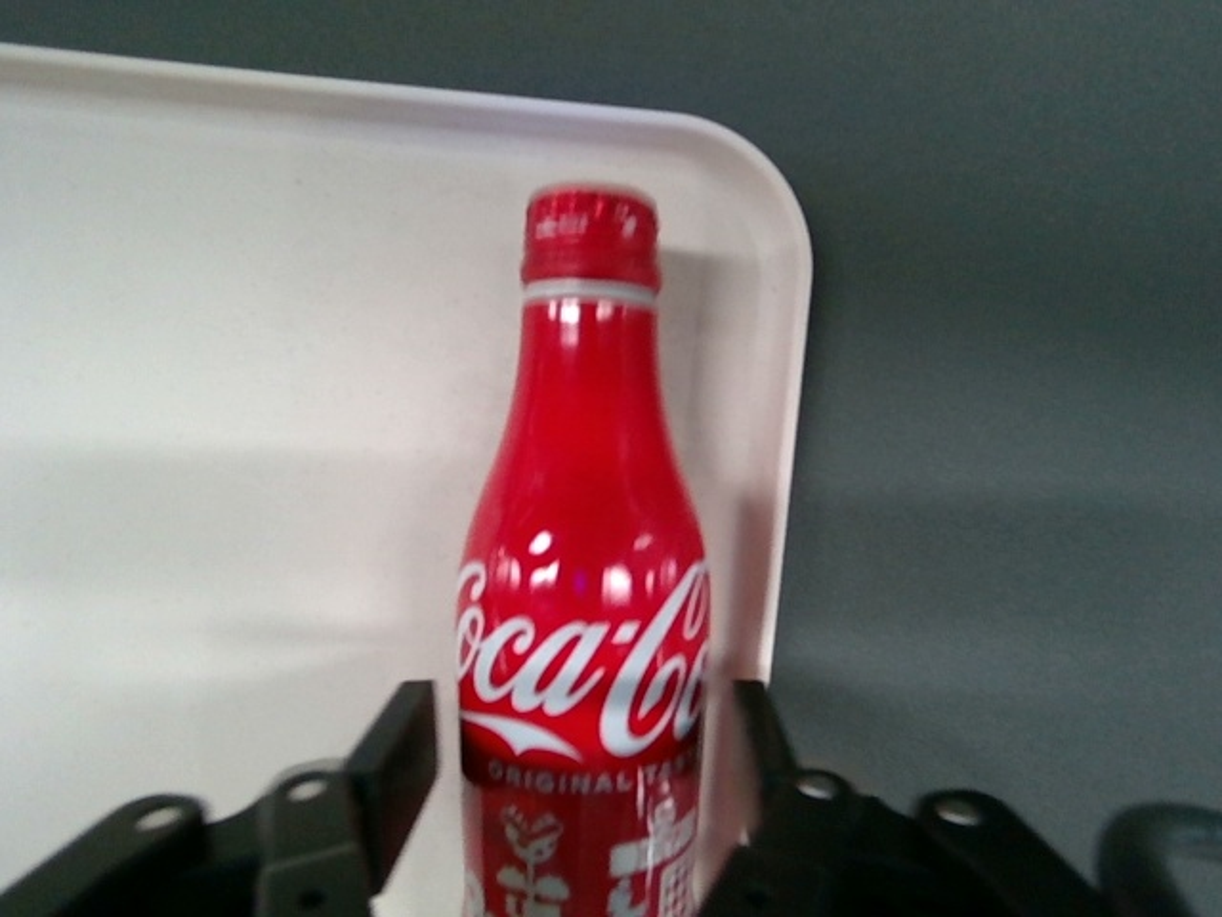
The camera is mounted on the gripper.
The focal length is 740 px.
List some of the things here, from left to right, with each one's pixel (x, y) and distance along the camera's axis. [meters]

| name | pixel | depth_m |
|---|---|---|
| white plastic tray | [258, 331] | 0.181 |
| red Coca-Cola bottle | [583, 610] | 0.129 |

